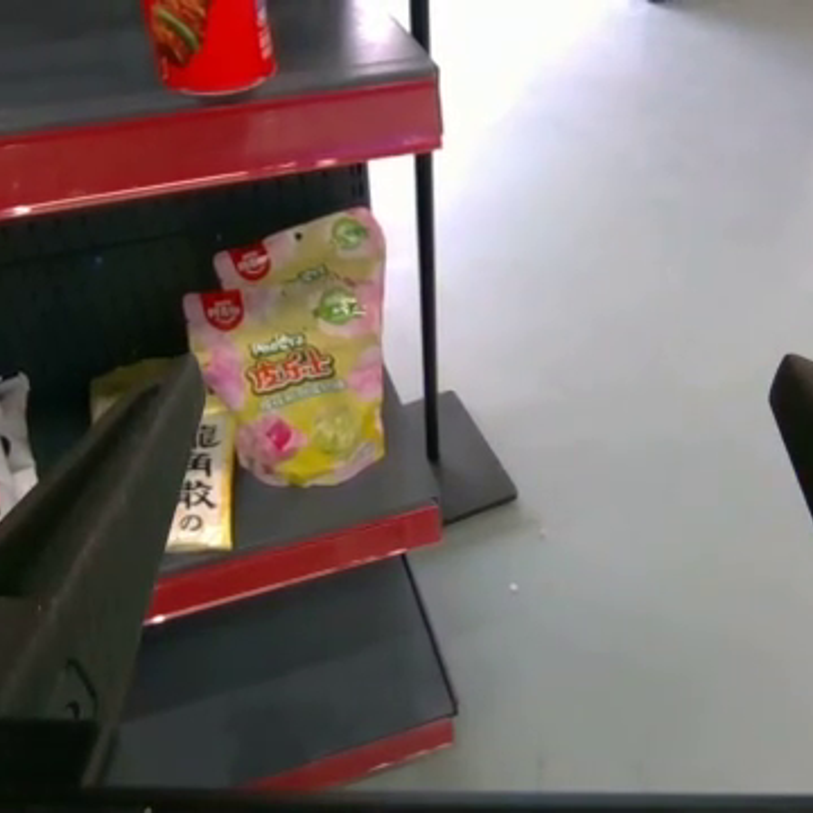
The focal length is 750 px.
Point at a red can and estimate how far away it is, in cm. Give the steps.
Pixel: (208, 35)
Edges: (154, 48), (272, 48)
Size in the image = 272 - 154 = 118 px
Actual size ≈ 6.2 cm
Distance = focal length × actual size / size in the image = 750 × 6.2 / 118 = 39.4 cm
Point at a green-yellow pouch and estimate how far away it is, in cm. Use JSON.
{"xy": [299, 348], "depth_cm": 68.0}
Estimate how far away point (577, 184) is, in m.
2.302
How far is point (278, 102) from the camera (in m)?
0.419
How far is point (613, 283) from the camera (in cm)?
194.9
